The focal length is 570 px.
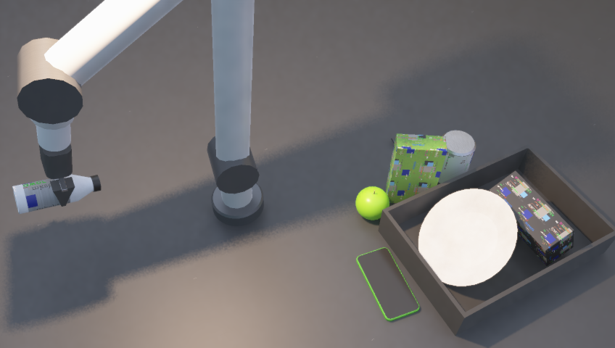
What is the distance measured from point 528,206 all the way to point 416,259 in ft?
0.792

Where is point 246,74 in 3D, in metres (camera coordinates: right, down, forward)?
(-0.099, -0.161, 0.921)

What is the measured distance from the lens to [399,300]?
1.079 meters

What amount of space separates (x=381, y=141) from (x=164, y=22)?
0.739m

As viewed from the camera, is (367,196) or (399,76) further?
(399,76)

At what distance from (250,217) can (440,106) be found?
0.577 m

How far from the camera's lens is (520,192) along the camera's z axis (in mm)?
1115

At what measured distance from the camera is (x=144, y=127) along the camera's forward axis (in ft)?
4.485

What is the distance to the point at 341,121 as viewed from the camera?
1.389m

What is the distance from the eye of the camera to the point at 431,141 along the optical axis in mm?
1112

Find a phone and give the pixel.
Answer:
(387, 284)

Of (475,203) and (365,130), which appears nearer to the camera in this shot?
(475,203)

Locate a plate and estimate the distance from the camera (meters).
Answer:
[468, 236], 1.124 meters

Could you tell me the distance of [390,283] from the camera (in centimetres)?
110.1

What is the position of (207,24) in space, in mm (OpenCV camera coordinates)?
(-284, -427, 1627)

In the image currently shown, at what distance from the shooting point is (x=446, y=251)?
113.8cm

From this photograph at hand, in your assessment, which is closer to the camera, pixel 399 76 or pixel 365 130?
pixel 365 130

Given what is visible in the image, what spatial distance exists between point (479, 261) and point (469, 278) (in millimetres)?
40

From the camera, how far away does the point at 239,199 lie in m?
1.155
